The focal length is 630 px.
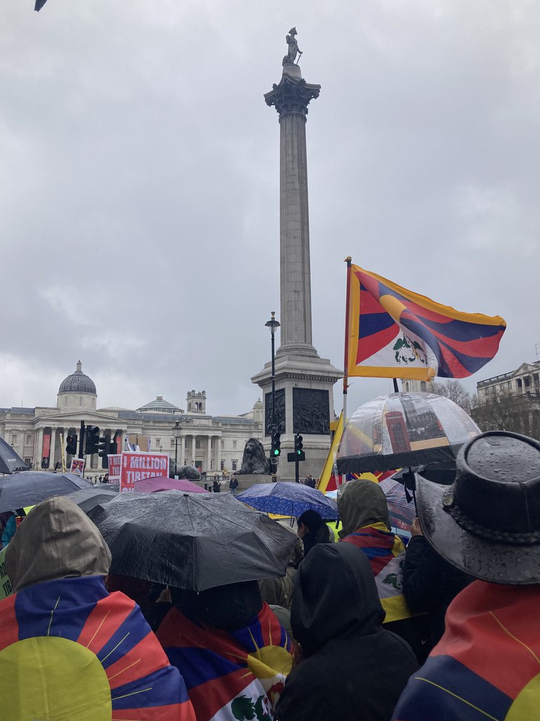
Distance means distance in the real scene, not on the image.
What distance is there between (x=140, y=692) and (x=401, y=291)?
7.29 m

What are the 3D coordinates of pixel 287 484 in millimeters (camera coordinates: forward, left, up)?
(8661, -238, -1694)

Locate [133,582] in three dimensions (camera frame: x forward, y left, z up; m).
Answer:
(4.73, 1.02, -1.66)

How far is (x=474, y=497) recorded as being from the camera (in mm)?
1710

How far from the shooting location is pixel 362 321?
9.02 m

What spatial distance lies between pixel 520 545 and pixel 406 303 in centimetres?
744

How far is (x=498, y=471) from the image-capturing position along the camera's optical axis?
1.71m

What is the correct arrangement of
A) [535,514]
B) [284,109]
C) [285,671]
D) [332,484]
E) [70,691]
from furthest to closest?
[284,109] > [332,484] > [285,671] > [70,691] > [535,514]

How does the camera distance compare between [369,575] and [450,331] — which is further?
[450,331]

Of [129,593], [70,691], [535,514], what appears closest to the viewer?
[535,514]

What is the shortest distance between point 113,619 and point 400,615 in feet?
6.01

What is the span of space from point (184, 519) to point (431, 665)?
9.92ft

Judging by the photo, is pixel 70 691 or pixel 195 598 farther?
pixel 195 598

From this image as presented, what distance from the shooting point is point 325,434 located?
30968mm

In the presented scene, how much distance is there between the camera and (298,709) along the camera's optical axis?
7.75 feet

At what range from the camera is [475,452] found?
1.82m

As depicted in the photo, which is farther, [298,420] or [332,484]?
[298,420]

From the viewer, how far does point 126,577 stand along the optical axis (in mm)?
4692

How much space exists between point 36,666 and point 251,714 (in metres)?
1.45

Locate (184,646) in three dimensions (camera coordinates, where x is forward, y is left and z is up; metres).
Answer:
(3.60, 0.48, -1.63)

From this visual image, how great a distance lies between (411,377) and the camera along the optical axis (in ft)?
26.8

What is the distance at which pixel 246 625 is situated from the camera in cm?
373

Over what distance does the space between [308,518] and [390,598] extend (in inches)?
70.5
